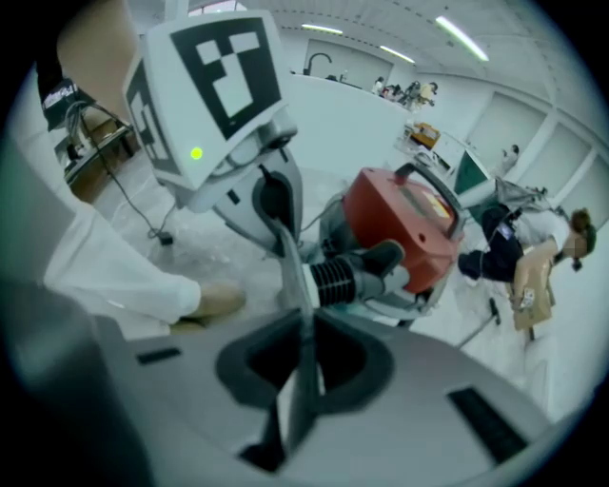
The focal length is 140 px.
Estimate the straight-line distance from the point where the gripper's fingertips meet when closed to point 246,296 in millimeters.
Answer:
439

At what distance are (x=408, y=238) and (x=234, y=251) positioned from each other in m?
0.574

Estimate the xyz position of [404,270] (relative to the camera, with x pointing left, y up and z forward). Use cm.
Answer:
(-11.9, -3.8, 15.4)

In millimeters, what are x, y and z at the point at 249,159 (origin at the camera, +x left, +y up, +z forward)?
(38, 52, 82)

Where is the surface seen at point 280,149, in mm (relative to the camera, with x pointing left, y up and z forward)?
(26, 83, 119)

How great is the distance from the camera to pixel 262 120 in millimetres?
63

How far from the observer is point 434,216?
17.2 cm

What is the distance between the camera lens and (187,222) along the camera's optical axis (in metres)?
0.562

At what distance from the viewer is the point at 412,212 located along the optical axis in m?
0.155

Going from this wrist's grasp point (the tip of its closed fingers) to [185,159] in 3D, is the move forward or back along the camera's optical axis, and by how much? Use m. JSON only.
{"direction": "back", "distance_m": 0.065}

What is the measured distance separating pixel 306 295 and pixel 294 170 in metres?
0.121

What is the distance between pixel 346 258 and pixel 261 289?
42.2 centimetres

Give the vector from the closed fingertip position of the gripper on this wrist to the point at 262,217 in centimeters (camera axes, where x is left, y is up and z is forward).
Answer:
(3.3, 7.3, 1.4)

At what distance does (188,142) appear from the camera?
3.9 cm

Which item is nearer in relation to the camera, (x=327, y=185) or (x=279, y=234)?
(x=279, y=234)

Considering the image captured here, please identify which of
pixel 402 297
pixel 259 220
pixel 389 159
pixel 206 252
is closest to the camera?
pixel 259 220

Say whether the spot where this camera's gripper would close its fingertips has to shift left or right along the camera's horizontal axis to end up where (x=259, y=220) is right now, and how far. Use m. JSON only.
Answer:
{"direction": "left", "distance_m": 0.035}

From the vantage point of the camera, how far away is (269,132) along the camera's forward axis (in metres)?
0.075

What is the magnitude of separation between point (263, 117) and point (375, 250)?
143 mm

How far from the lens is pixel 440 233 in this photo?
15.0 centimetres

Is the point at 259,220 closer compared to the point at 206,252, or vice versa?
the point at 259,220

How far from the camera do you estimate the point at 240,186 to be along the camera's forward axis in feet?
0.318

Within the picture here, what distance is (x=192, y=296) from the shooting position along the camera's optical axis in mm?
326

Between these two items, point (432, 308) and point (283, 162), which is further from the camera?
point (432, 308)

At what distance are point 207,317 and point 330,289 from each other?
0.484 meters

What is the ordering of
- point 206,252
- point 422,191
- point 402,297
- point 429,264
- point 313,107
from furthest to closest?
1. point 313,107
2. point 206,252
3. point 422,191
4. point 402,297
5. point 429,264

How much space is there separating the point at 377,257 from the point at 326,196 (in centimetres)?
74.1
